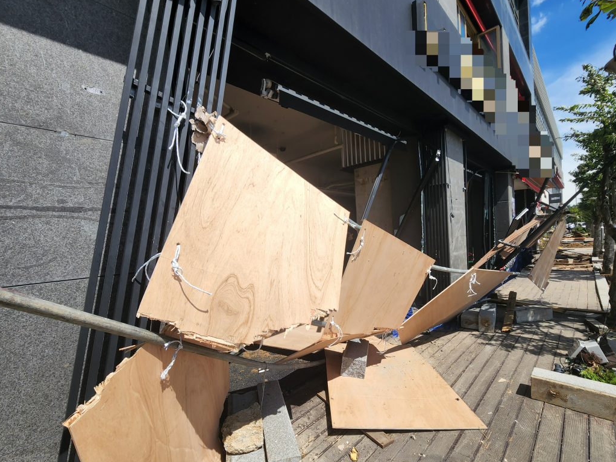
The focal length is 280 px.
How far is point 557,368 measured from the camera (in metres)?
3.17

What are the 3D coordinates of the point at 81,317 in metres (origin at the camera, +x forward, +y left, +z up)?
(1.10, 0.89, -0.34)

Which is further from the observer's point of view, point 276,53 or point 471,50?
point 471,50

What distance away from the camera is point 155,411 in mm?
1460

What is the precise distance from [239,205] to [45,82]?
1.45 m

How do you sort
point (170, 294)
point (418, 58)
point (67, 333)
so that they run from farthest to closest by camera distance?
point (418, 58)
point (67, 333)
point (170, 294)

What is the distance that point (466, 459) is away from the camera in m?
2.04

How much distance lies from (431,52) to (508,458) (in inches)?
210

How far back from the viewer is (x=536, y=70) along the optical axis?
18.5 m

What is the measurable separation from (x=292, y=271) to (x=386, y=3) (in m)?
4.17

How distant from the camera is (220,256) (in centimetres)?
144

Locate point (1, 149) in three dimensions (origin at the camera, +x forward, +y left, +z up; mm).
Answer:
(1620, 1702, 445)

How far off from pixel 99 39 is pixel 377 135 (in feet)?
12.8

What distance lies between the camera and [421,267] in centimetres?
285

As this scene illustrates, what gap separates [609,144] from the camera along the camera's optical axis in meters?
5.14

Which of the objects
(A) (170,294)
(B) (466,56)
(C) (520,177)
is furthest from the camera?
(C) (520,177)

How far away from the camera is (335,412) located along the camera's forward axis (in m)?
2.45

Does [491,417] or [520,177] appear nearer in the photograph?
[491,417]

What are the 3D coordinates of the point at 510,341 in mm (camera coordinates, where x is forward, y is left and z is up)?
(4341, -3161, -1739)

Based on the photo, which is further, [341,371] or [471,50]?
[471,50]

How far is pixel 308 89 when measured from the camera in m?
4.08

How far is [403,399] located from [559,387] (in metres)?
1.48

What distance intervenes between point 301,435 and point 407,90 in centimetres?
475
